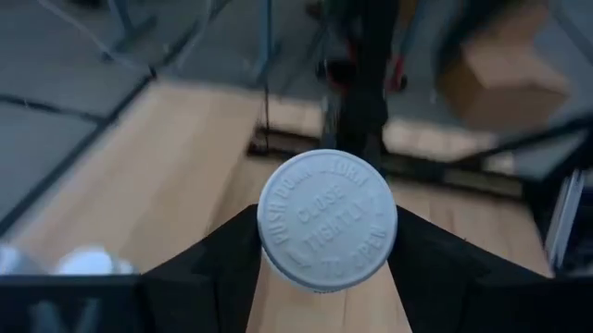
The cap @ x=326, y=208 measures 4.4 cm across.
